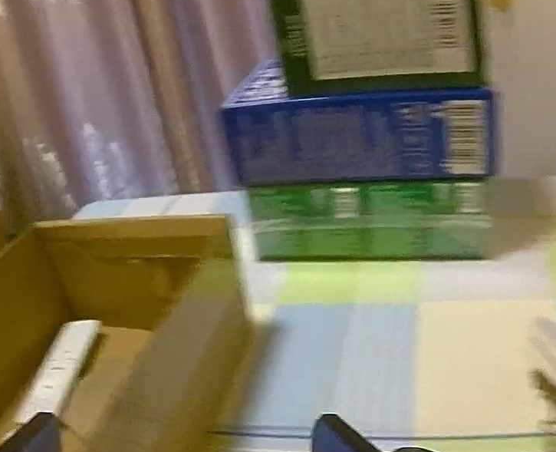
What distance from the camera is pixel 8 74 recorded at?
5.467 feet

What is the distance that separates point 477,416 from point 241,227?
1.371ft

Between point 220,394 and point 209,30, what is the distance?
50.13 inches

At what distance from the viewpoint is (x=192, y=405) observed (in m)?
0.40

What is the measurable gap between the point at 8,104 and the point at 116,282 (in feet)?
4.75

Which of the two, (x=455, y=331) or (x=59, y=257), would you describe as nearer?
(x=455, y=331)

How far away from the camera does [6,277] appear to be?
0.50 metres

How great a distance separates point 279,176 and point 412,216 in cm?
14.6

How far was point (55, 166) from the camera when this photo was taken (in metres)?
1.83

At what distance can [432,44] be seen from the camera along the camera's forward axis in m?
0.51

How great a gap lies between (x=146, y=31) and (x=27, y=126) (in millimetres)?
555

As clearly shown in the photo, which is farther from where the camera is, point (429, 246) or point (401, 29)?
point (429, 246)

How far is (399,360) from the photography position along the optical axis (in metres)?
0.49

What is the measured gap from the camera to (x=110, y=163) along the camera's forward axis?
70.54 inches

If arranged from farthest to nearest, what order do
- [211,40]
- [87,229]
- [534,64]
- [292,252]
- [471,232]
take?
[211,40] > [534,64] > [292,252] > [471,232] > [87,229]

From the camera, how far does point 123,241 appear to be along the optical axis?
526 millimetres

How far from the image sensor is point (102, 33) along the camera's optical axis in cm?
159.1

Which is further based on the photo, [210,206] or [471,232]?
[210,206]

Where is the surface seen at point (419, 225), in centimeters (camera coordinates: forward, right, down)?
(59.9, 15.1, -0.3)

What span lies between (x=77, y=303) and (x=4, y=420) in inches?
6.04

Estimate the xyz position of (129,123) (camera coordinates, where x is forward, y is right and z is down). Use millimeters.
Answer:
(1723, -451, -321)

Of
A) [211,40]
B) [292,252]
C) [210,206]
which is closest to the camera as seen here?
[292,252]

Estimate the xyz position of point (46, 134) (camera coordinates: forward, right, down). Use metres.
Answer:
(1.768, -0.748, -0.313)
